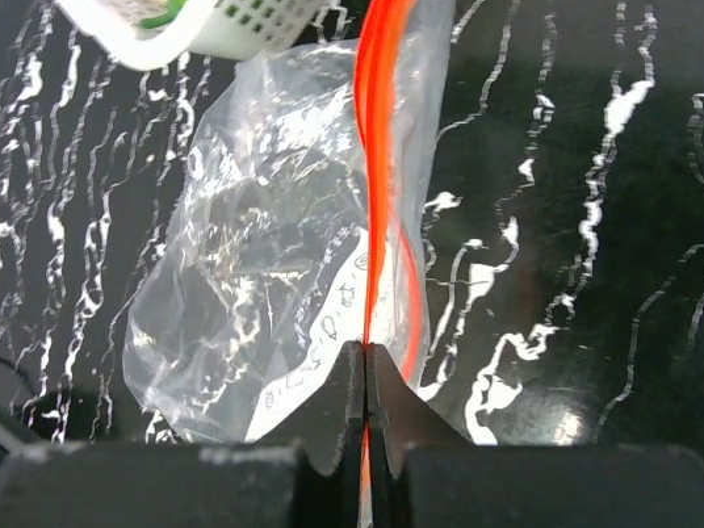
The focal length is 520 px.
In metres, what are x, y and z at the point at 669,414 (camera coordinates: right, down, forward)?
(0.148, 0.070, 0.229)

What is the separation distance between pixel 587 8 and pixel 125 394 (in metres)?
0.40

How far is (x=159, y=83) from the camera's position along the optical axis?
0.40 meters

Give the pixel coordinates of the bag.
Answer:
(262, 296)

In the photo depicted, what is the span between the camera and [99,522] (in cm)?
3.1

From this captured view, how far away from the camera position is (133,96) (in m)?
0.41

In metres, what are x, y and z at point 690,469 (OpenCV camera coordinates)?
(0.022, 0.013, 0.032)

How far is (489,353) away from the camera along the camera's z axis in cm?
27.0

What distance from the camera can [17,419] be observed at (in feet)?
1.52

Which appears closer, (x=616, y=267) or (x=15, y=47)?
(x=616, y=267)

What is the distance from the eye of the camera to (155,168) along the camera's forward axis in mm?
395

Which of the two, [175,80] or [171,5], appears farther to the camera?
[175,80]

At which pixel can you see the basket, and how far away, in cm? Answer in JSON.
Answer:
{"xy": [227, 19], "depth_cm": 26.7}

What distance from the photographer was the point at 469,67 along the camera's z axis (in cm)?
28.5

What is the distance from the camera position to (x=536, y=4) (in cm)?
27.0

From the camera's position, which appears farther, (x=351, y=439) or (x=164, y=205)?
(x=164, y=205)

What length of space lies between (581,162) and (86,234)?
1.235ft

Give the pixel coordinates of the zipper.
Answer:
(376,124)

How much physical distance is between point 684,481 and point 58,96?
52.9 cm

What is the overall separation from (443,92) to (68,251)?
335mm
